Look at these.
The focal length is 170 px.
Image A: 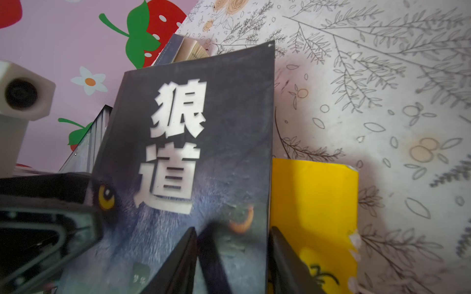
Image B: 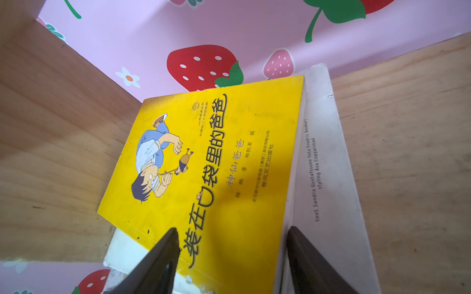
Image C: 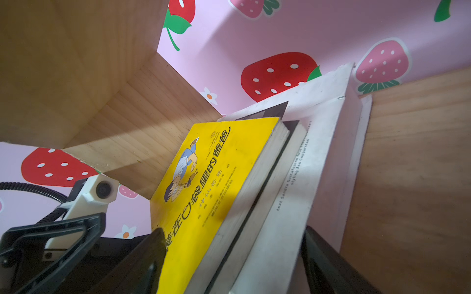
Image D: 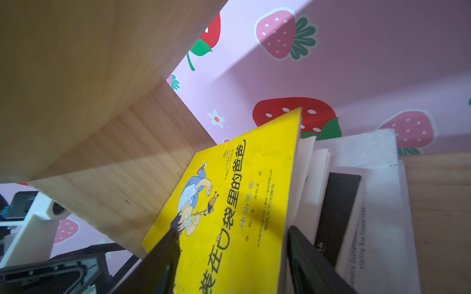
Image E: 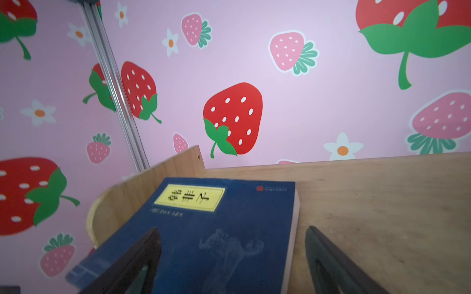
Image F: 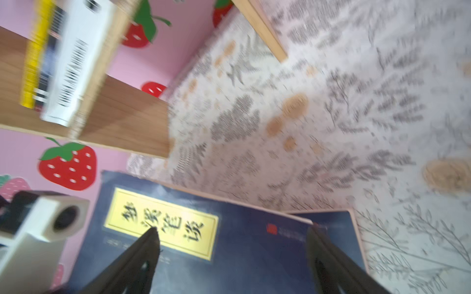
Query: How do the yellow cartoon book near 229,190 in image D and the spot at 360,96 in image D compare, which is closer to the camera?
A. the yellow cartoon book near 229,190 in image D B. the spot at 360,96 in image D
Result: A
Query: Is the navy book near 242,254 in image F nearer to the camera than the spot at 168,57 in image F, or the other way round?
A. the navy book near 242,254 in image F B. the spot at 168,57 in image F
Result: A
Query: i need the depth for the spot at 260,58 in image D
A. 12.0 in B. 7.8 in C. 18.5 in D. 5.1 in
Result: A
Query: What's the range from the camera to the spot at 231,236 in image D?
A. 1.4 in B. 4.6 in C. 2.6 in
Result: B
